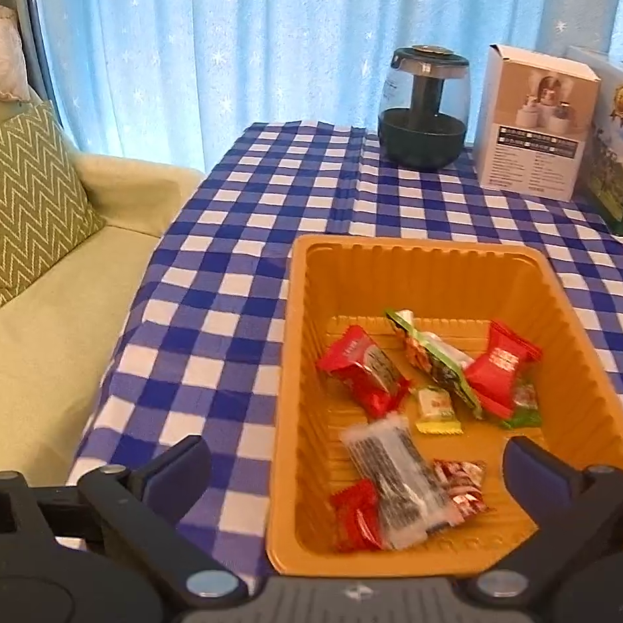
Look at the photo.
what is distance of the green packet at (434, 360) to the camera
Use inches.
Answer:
14.0 in
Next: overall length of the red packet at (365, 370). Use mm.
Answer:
64 mm
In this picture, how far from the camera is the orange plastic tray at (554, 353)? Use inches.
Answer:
13.8 in
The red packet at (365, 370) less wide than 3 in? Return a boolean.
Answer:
True
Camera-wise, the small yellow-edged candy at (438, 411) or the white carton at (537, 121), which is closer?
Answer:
The small yellow-edged candy
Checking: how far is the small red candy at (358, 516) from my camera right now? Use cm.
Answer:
26.8 cm
